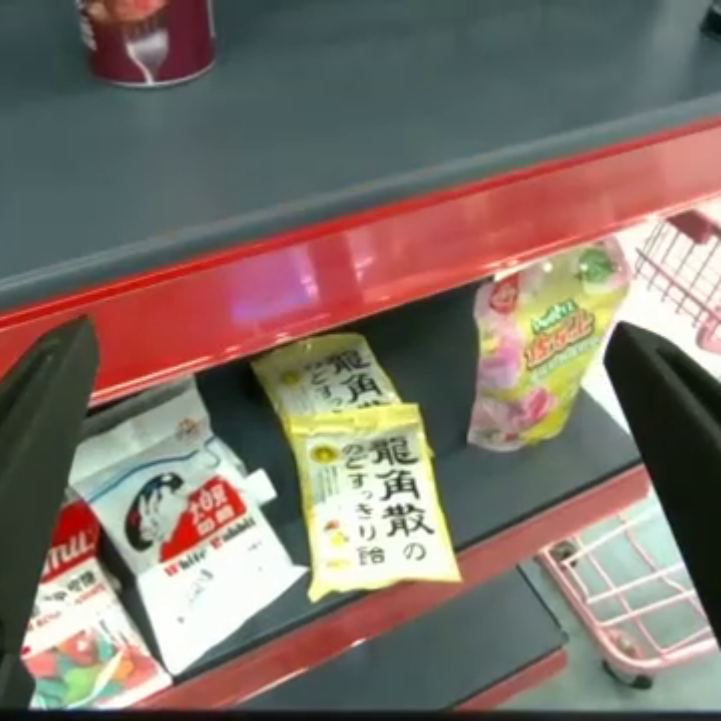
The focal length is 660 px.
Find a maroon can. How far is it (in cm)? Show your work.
Pixel: (145, 37)
Endpoints: (87, 44), (213, 44)
Apparent size = 213 - 87 = 126 px
Physical size: about 6.0 cm
Depth = focal length * physical size / apparent size = 660 * 6.0 / 126 = 31.4 cm
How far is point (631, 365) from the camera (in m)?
0.119
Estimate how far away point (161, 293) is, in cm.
23.2
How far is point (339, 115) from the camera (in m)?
0.290
